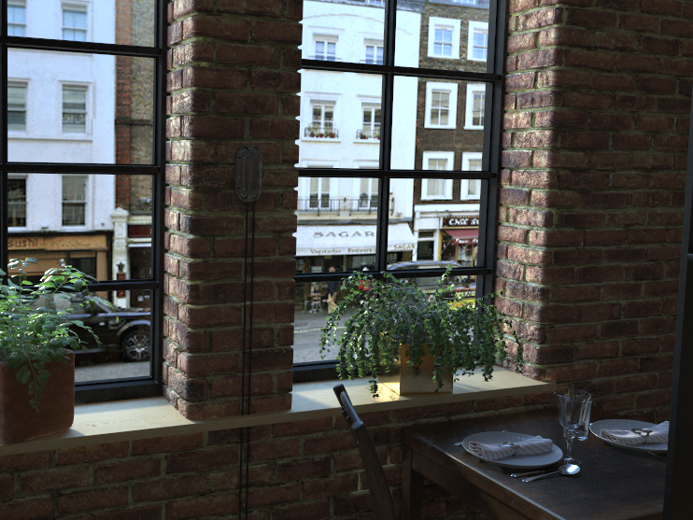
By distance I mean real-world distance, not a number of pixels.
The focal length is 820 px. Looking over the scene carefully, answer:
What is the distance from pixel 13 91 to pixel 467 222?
158cm

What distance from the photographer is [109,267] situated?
2366 millimetres

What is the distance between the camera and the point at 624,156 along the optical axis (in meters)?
2.87

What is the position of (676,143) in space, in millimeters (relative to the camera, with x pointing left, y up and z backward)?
(-1152, 411, -2980)

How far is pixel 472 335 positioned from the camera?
2.77 m

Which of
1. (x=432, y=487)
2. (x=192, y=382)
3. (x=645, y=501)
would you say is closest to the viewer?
(x=645, y=501)

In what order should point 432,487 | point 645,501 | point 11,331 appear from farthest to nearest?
point 432,487
point 645,501
point 11,331

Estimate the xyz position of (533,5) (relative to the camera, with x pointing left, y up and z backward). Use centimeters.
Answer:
(-62, 85, -276)

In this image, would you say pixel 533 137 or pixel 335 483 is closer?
pixel 335 483

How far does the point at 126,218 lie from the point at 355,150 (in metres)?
0.79

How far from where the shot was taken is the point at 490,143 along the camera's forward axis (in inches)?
117

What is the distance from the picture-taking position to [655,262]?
301 centimetres

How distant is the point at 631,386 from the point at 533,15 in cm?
134

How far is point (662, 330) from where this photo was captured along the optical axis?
10.0 feet

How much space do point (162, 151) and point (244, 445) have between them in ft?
2.87

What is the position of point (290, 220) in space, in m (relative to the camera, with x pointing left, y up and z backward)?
(0.16, 0.11, -2.30)

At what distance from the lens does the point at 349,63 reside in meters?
2.62

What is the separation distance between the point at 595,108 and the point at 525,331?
0.78 meters

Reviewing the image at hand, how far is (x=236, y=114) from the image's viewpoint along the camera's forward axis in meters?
2.20

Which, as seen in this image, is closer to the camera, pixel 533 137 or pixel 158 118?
pixel 158 118

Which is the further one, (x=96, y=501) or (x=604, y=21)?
(x=604, y=21)

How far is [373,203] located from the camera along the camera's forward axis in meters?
2.76

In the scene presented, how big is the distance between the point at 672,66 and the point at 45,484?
2.42 m
